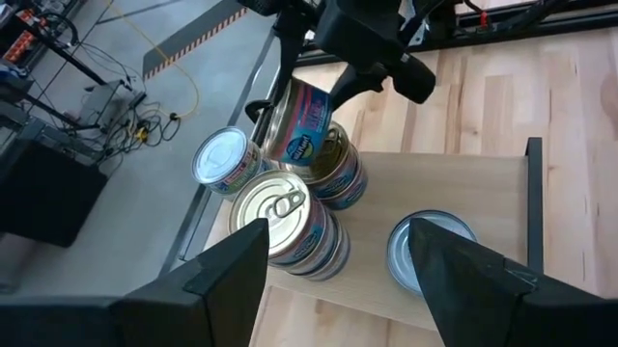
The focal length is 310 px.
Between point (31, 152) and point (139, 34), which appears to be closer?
point (31, 152)

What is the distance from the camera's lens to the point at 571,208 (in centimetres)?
41.3

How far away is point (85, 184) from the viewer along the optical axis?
224.0 cm

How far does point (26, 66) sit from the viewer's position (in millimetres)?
4255

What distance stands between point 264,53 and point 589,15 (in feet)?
7.116

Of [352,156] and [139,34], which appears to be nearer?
[352,156]

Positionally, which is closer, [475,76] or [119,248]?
[475,76]

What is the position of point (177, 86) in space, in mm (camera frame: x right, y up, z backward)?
(-1174, 788, -2718)

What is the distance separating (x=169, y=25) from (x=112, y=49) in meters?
0.853

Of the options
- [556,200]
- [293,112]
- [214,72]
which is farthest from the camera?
[214,72]

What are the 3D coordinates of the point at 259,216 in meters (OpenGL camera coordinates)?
(-0.047, -0.036, -0.279)

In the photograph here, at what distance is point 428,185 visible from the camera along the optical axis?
356 millimetres

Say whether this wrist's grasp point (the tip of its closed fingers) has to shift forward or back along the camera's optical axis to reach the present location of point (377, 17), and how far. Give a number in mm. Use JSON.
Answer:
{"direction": "forward", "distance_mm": 99}

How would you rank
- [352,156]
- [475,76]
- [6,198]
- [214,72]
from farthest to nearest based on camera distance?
[214,72], [6,198], [475,76], [352,156]

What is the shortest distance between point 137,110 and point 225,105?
1.068 metres

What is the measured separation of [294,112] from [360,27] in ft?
0.323

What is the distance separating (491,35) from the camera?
0.580m

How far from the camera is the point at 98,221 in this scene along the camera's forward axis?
224.1 cm

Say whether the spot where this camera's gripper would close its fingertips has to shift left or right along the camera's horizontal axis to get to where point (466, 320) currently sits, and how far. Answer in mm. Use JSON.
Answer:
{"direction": "right", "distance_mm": 27}

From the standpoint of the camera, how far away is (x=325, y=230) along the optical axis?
30.4 cm

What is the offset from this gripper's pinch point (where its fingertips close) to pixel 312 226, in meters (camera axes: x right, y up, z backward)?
(-0.009, -0.025, -0.168)

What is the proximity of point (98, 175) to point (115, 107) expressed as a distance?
3.073ft

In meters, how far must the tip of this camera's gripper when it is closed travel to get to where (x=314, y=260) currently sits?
0.202

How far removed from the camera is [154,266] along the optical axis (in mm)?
1824

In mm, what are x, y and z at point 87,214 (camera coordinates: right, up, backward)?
(-1642, -280, -2267)

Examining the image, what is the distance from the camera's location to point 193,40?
3020 mm

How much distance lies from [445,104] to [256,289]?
1.871 feet
